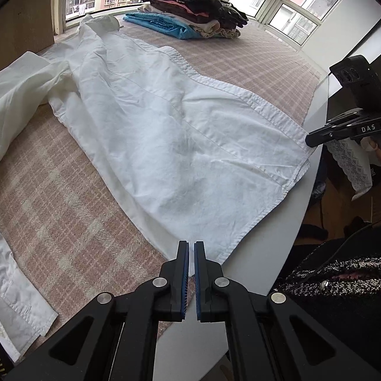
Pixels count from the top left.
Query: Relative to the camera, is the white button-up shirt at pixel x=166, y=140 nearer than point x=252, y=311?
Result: nope
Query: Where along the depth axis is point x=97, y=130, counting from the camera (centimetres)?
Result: 15.3
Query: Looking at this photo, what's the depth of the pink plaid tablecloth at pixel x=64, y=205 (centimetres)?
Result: 13.7
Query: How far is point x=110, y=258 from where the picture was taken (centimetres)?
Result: 13.5
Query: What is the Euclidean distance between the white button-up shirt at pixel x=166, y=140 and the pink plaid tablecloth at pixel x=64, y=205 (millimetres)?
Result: 116
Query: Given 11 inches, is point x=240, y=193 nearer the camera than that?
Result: yep
